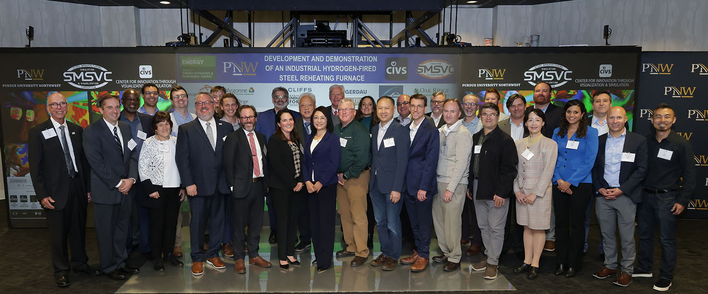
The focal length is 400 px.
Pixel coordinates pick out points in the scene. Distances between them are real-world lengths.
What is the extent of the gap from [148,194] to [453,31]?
6942mm

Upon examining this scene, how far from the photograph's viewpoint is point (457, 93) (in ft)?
19.1

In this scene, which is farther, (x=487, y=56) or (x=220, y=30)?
(x=220, y=30)

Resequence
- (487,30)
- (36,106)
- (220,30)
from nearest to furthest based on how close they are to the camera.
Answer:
(36,106)
(220,30)
(487,30)

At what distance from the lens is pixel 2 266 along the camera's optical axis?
4227mm

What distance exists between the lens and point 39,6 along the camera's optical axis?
7.29 meters

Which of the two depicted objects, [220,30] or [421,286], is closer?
[421,286]

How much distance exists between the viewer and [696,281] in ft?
12.6

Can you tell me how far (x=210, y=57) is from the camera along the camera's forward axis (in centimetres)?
570

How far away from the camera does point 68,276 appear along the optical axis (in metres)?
3.77

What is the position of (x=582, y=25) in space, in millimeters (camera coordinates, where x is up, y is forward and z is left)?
(2354, 7805, -4429)

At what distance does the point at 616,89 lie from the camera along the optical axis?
570 centimetres

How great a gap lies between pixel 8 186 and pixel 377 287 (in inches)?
214

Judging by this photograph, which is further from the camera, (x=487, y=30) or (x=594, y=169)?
(x=487, y=30)

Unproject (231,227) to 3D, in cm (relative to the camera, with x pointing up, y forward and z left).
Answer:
(-83, 420, 127)

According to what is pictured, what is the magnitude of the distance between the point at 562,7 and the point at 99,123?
823 centimetres

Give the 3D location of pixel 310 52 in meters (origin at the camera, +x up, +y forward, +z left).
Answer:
(1.34, 5.74, 0.62)

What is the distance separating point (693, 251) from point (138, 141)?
6257 mm

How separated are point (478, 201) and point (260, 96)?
3.42 metres

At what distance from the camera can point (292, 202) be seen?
3.93 metres

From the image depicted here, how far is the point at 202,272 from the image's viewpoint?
3986 mm

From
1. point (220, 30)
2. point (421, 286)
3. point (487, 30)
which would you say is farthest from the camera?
point (487, 30)

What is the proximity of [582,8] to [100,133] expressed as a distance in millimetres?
8283
